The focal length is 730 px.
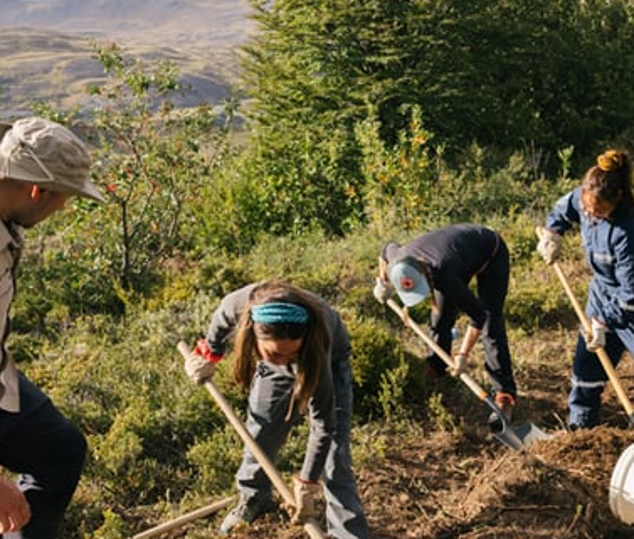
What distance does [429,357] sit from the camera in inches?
237

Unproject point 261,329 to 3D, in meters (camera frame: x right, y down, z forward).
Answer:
(-0.25, 0.27, 3.39)

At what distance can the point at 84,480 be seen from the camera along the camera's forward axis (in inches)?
190

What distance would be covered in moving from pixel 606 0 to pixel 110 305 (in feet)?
41.9

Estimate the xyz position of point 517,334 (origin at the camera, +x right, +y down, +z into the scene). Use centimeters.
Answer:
(192, 61, 700)

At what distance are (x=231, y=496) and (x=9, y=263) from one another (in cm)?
237

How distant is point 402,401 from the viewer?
5.66m

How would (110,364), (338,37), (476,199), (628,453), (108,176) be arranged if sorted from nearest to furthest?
(628,453) < (110,364) < (108,176) < (476,199) < (338,37)

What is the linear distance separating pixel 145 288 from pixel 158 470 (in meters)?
3.58

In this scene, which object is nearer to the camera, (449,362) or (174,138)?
(449,362)

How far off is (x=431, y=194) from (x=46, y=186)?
8.15 m

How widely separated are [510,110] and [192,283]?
908 cm

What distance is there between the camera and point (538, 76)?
14741 mm

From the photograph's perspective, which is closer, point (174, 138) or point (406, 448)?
point (406, 448)

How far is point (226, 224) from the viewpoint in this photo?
11.2m

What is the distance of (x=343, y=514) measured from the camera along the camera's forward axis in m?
3.88

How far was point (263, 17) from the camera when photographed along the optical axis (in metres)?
14.6

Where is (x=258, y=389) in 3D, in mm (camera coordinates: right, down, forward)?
(-318, 655, 4135)

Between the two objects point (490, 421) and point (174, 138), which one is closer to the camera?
point (490, 421)

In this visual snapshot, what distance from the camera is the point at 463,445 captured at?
5268mm

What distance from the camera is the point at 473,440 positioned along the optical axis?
5332 millimetres

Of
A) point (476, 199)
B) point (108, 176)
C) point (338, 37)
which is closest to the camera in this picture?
point (108, 176)

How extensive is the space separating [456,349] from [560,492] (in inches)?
80.2
